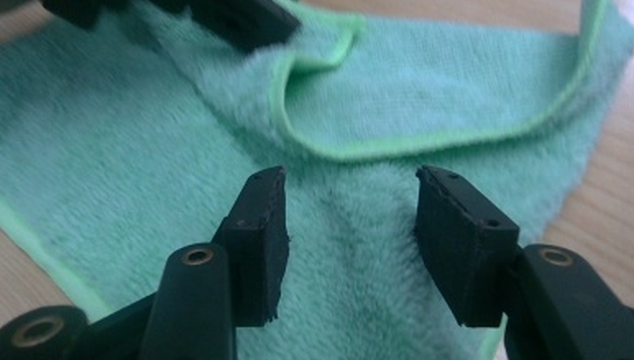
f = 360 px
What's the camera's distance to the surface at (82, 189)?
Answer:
about 134 mm
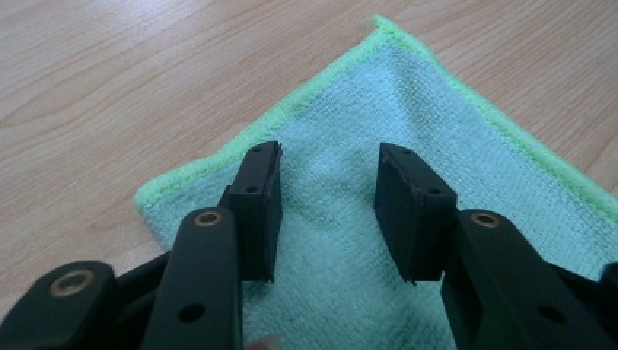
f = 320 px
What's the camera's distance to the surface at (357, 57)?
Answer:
about 129 mm
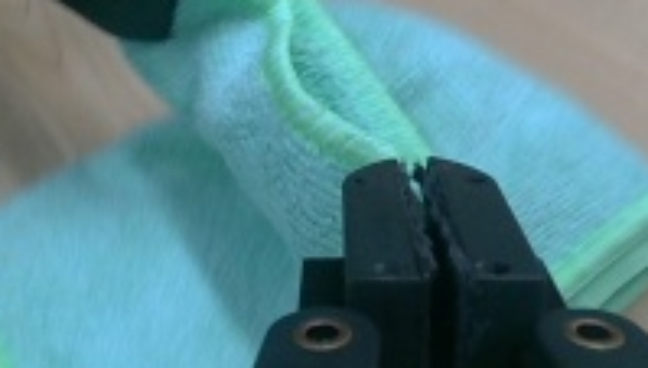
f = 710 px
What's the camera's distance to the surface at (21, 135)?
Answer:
about 215 mm
